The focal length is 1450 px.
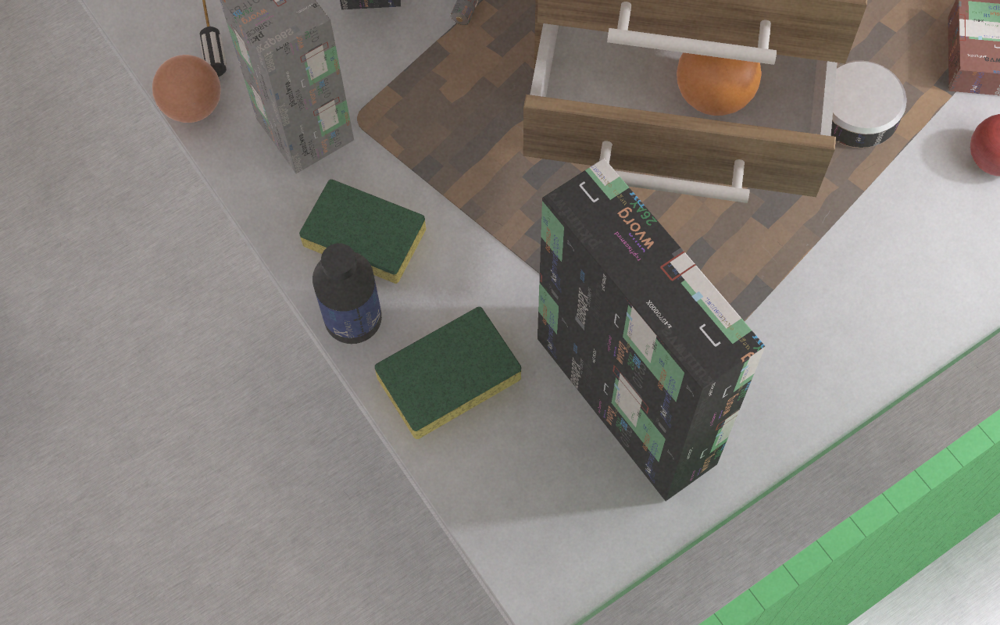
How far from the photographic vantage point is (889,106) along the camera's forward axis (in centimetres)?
142.2

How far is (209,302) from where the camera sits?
2345 mm

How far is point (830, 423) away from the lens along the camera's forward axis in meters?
1.33

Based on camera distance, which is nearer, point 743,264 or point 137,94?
point 743,264

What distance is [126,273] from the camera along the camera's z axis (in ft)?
7.77

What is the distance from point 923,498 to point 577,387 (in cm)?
32.6

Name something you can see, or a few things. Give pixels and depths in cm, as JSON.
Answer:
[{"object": "sponge", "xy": [364, 228], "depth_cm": 138.4}, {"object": "screwdriver", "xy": [212, 46], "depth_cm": 147.7}]

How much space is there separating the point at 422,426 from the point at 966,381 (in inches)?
49.73

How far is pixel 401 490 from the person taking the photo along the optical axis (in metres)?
2.21

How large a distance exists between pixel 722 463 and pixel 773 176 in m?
0.28

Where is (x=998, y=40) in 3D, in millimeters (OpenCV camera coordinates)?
(496, -271, 1447)

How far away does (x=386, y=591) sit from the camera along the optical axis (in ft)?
7.05

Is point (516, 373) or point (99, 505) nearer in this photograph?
point (516, 373)

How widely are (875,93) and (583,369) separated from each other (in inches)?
16.66

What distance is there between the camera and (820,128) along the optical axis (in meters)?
1.15

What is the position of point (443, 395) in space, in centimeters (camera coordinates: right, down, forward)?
(-5.1, 7.5, 131.1)

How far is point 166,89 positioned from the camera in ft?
4.63

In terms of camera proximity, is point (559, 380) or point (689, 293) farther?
point (559, 380)
